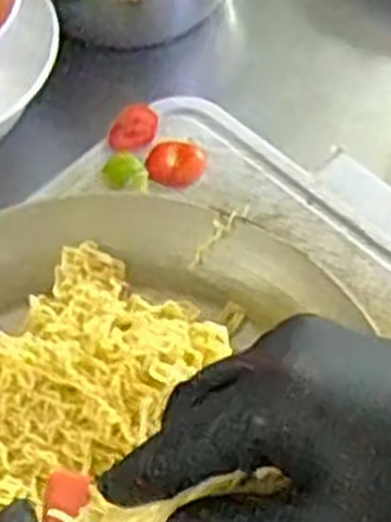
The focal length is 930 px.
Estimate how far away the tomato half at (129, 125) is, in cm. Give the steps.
Opposite edges: (109, 129), (158, 129)
Actual span ≈ 3.4 cm
Span in pixels = 158 - 109 = 49 px
Distance from the camera = focal length * actual span / span in pixels = 930 * 3.4 / 49 = 64.5 cm
